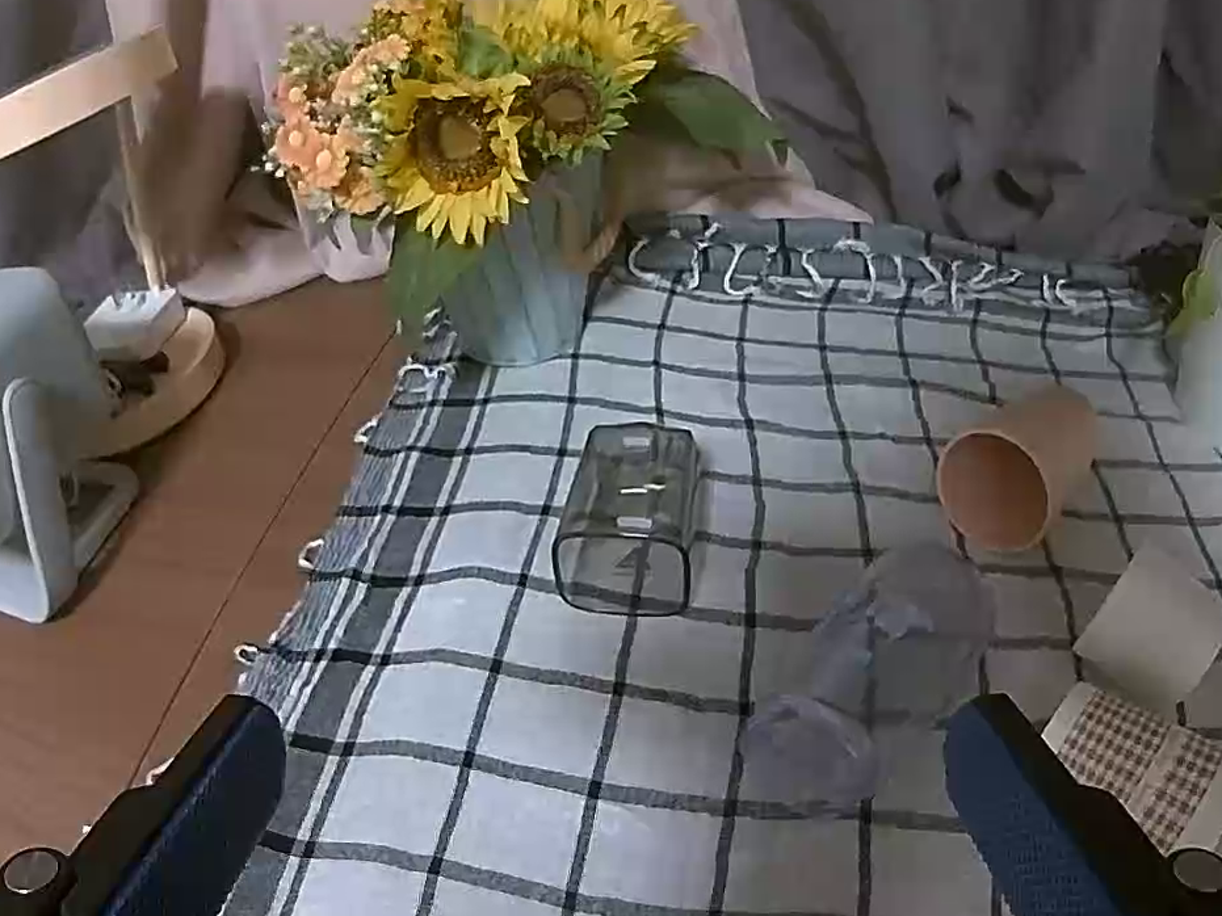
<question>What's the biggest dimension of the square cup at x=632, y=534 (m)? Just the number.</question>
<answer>0.102</answer>
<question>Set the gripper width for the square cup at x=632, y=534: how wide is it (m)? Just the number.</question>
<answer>0.069</answer>
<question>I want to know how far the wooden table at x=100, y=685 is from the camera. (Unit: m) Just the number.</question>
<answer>0.381</answer>
